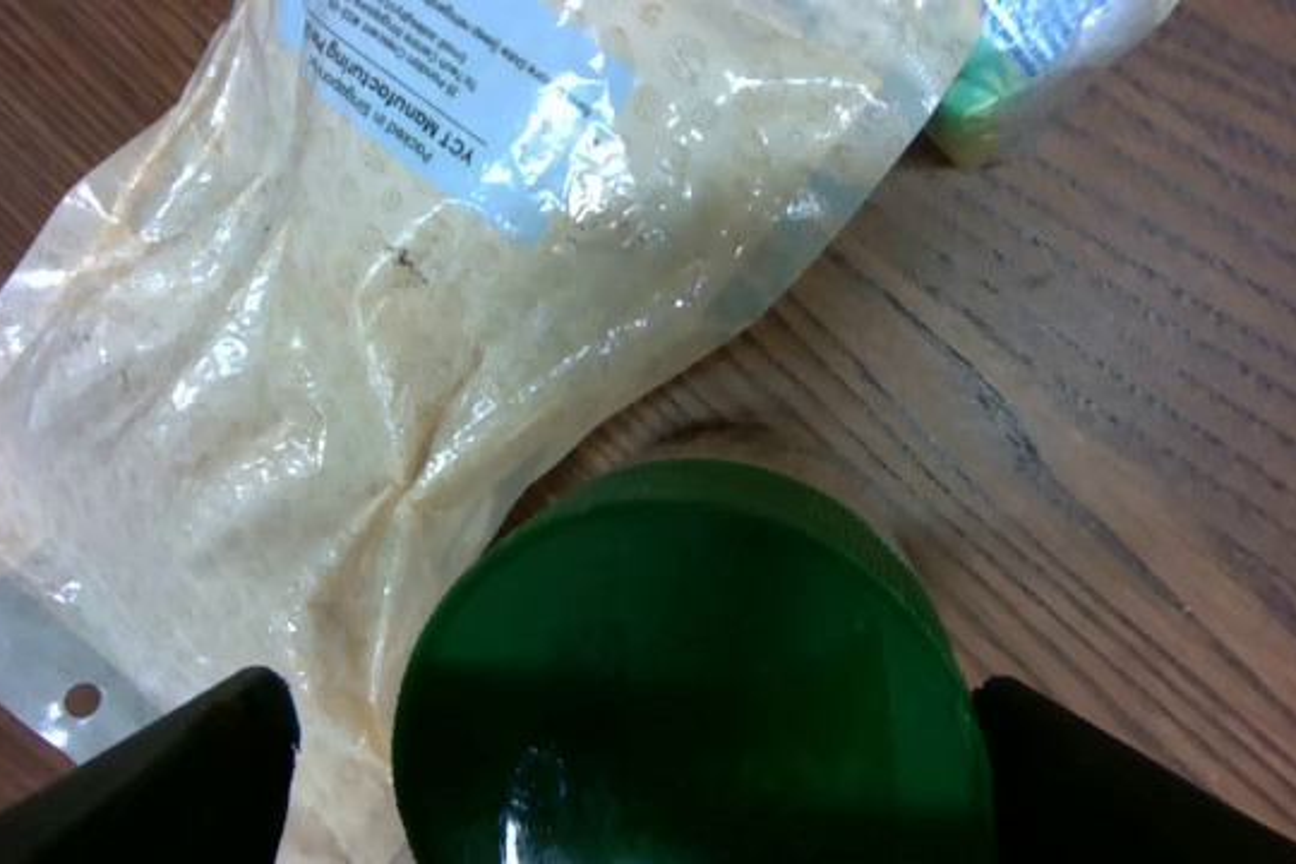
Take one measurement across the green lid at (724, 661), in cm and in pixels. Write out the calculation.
Physical size ≈ 5.8 cm
Edge pixels: (411, 663), (951, 660)
Apparent size = √((951 − 411)² + (663 − 660)²) = 540 px
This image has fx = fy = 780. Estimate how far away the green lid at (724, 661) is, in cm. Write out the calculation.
Distance = focal length × physical size / apparent size = 780 × 5.8 / 540 = 8.4 cm
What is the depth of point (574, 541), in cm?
8.2
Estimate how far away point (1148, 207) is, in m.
0.146
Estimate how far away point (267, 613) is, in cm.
16.1
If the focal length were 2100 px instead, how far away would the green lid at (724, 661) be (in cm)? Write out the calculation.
Distance = focal length × physical size / apparent size = 2100 × 5.8 / 540 = 22.6 cm
